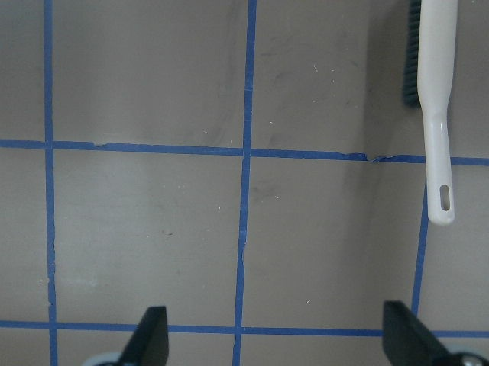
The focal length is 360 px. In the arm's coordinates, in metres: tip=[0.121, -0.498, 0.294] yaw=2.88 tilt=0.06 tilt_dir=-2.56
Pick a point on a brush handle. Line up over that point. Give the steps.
Brush handle: pixel (438, 13)
Where the gripper would land: (248, 215)
Gap right in the picture ≈ 0.208 m
Gap up in the picture ≈ 0.225 m
Picture right, in the arm's axes = (cos(yaw), sin(yaw)) = (cos(2.88), sin(2.88)) = (-0.966, 0.259)
Picture up, in the arm's axes = (-sin(yaw), cos(yaw)) = (-0.259, -0.966)
Move = gap right * picture right + gap up * picture up = 0.208 * (-0.966, 0.259) + 0.225 * (-0.259, -0.966) = (-0.259, -0.163) m
Target = tip + move = (0.121, -0.498) + (-0.259, -0.163) = (-0.138, -0.661) m
Length of the move = sqrt((-0.259)^2 + (-0.163)^2) = 0.306 m
Lined up before the move (within 0.02 m)? 0.306 >= 0.02, so no
